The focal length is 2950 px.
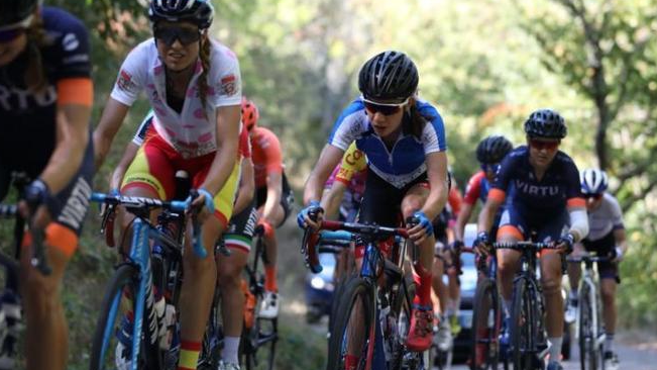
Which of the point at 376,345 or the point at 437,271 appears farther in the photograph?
the point at 437,271

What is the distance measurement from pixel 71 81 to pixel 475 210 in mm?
41478

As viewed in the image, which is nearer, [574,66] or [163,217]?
[163,217]

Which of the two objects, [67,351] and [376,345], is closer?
[67,351]

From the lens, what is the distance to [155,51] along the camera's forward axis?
1536 centimetres

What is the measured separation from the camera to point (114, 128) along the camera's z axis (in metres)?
15.2

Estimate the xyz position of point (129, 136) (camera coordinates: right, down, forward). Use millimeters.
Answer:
(-2481, -598, 36799)

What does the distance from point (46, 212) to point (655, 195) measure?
5959cm

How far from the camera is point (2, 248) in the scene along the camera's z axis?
2609 centimetres

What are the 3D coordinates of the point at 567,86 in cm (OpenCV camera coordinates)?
(538, -221, 6620)

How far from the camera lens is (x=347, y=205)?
1120 inches

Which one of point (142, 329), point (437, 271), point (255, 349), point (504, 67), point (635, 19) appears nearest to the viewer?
point (142, 329)

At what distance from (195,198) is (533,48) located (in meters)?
59.3

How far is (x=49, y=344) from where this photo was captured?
1178cm

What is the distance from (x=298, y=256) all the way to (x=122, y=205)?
2567 inches

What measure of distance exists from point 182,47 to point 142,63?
2.65 ft

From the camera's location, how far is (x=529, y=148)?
23.5 meters

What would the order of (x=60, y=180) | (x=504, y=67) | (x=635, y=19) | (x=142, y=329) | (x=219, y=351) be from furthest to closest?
1. (x=504, y=67)
2. (x=635, y=19)
3. (x=219, y=351)
4. (x=142, y=329)
5. (x=60, y=180)

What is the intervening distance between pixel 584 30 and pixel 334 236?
4757cm

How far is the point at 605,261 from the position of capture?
3061cm

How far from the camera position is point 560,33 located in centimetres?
6314

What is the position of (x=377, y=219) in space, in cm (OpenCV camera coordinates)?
(31, 22, 1853)

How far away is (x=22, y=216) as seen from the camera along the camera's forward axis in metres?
11.3
